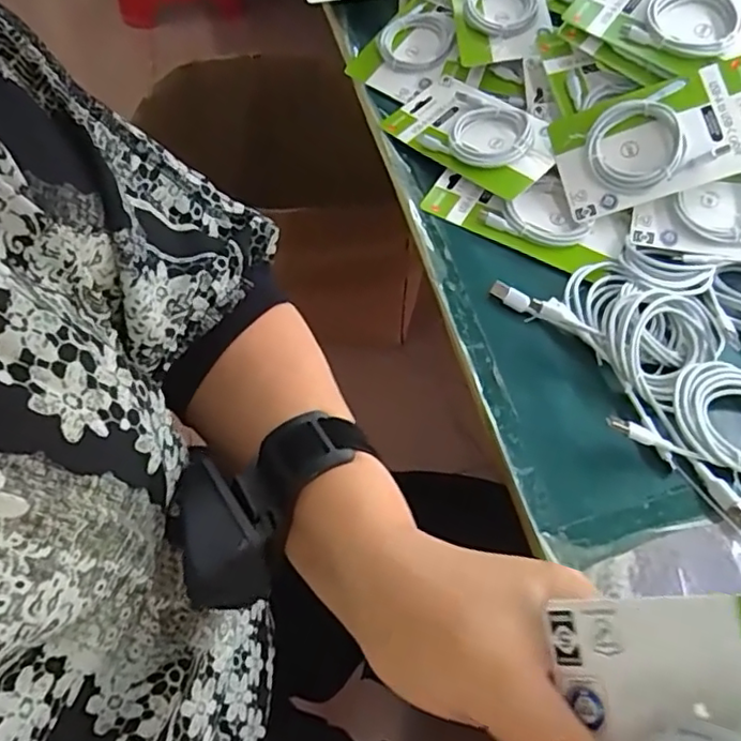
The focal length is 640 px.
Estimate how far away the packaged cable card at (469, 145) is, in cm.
62.2
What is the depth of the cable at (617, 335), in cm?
49.9
